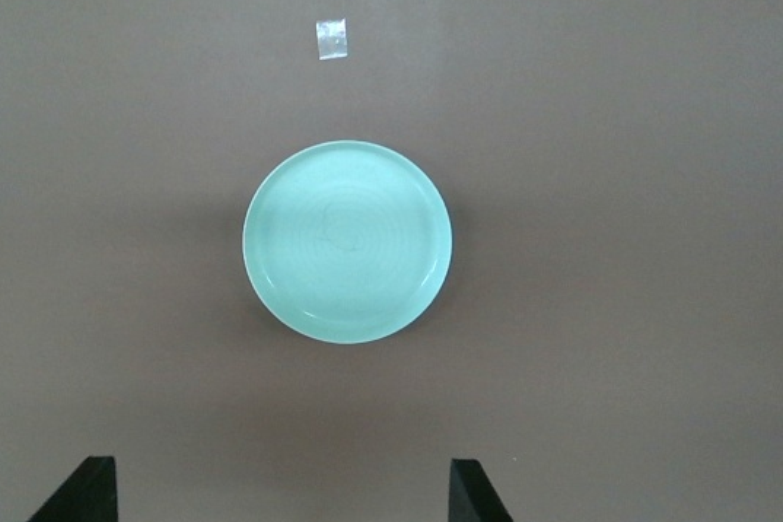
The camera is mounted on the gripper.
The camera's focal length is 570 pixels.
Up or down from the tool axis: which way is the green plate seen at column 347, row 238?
Up
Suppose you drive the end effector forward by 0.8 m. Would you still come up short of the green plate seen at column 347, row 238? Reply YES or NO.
NO
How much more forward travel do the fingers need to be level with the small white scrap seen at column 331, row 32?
0.321 m
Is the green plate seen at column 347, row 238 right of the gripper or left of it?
Right
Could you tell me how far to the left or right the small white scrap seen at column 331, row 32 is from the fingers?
0.019 m to the right
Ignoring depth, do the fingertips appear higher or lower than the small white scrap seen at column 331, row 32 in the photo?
Lower
